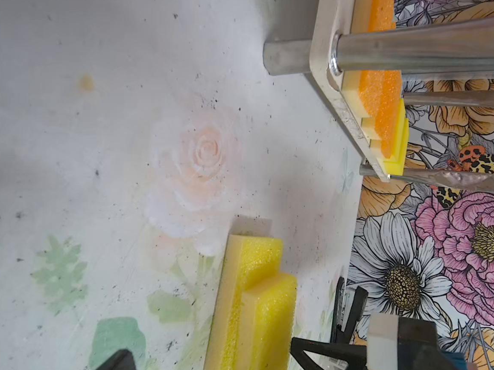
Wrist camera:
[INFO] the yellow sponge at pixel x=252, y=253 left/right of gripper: Left
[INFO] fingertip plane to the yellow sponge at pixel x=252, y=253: 14 centimetres
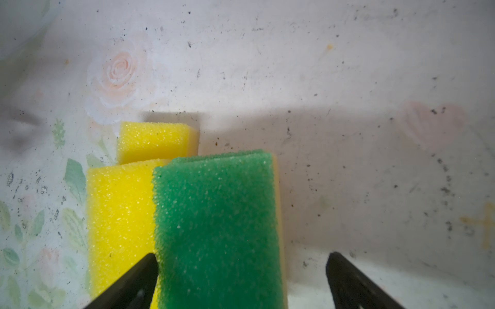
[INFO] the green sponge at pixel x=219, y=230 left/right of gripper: Left
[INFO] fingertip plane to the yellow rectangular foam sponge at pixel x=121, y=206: 4 centimetres
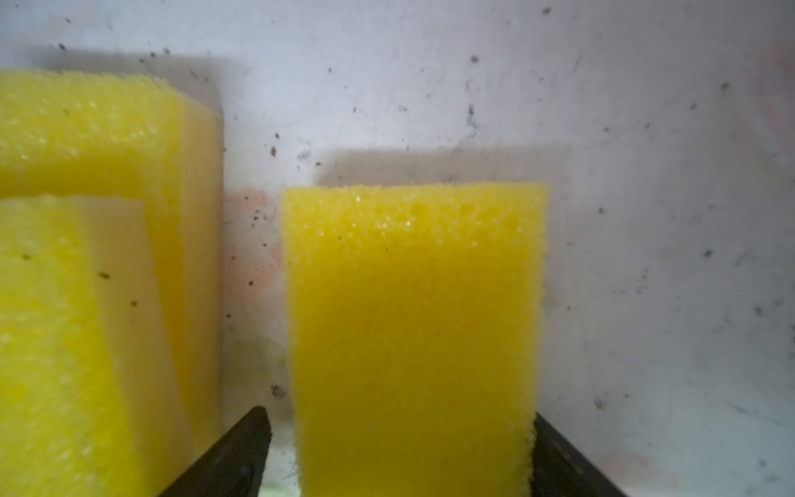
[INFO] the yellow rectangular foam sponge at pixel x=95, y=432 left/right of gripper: Left
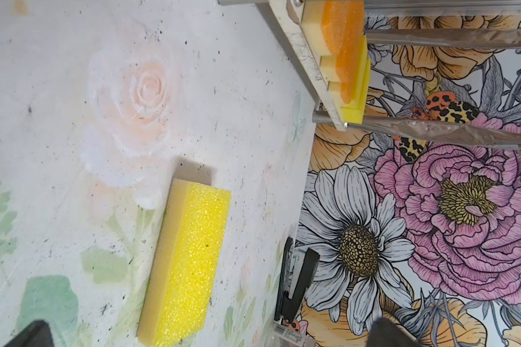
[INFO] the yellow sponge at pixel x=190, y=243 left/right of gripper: Left
